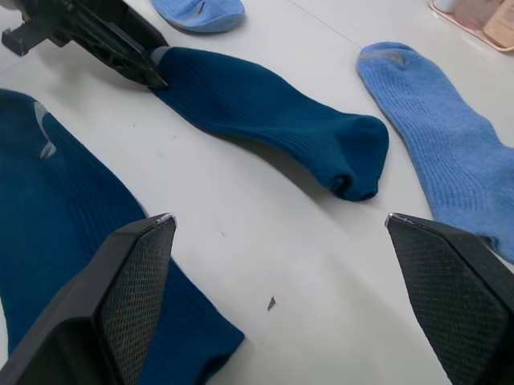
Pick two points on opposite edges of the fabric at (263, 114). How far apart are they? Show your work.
Real size ≈ 17.4 cm
Endpoints: (159, 67), (382, 169)
Apparent size = √((382 - 159)² + (169 - 67)²) = 245 px
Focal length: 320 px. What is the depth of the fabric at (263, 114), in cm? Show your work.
Distance = focal length · real size / apparent size = 320 · 17.4 / 245 = 22.7 cm
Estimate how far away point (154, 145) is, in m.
0.202
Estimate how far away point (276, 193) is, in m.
0.191
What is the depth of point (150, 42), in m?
0.240
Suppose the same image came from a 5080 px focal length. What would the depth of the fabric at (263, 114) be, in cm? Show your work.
Distance = focal length · real size / apparent size = 5080 · 17.4 / 245 = 360.8 cm
